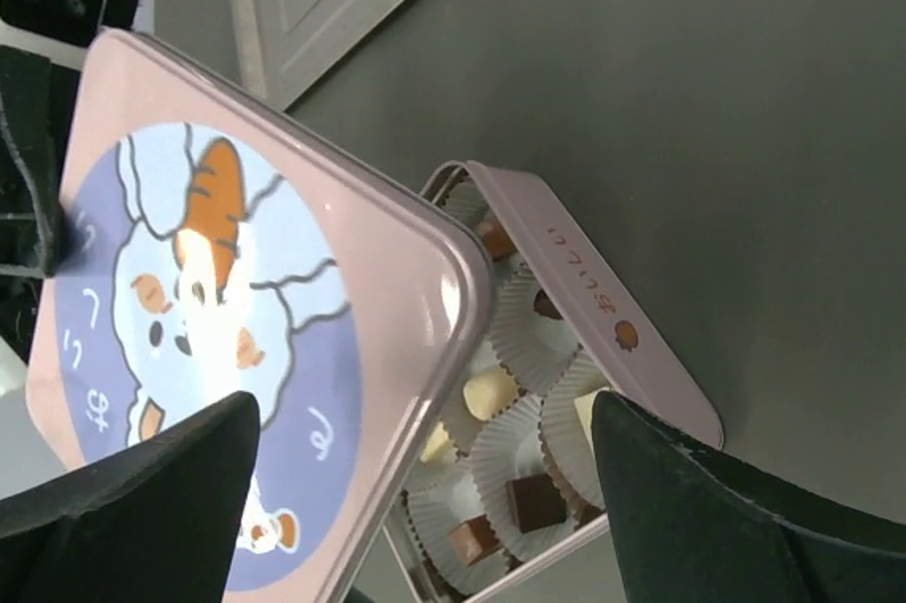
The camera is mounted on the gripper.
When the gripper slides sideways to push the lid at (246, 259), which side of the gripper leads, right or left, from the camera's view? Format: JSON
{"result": "left"}
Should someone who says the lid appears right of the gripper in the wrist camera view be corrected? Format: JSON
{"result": "yes"}
